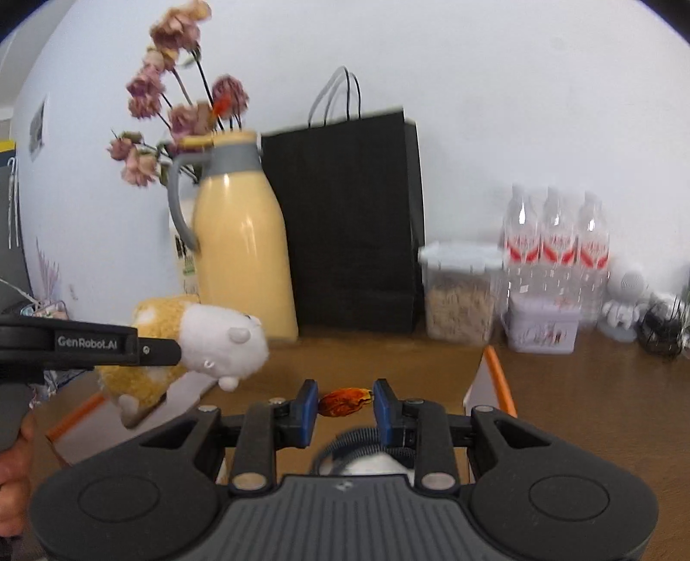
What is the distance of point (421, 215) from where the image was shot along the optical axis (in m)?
0.468

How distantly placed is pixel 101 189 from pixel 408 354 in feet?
3.820

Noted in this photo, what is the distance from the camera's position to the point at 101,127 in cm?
74.0

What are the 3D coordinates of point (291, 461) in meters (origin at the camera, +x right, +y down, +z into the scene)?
(-0.046, 0.128, 0.249)

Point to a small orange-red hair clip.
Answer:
(345, 401)

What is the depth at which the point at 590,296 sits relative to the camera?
403mm

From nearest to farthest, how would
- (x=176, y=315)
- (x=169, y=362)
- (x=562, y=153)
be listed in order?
(x=169, y=362), (x=176, y=315), (x=562, y=153)

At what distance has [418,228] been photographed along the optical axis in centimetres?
45.1

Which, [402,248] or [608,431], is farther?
[402,248]

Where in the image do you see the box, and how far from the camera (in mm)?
[496,371], 230 mm

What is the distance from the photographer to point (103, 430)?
0.681 ft

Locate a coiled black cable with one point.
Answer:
[345,445]

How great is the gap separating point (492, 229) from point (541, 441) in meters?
0.484

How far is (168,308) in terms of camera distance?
0.705 ft

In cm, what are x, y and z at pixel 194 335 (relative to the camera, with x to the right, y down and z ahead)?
(-10.4, 1.7, 20.5)

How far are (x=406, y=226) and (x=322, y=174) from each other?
151 mm

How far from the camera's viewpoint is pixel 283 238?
0.428 meters

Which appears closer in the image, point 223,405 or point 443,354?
point 443,354

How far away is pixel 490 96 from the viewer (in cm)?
39.6

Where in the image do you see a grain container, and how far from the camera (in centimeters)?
(460,294), 40.7 centimeters

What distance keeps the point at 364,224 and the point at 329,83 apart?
0.302m
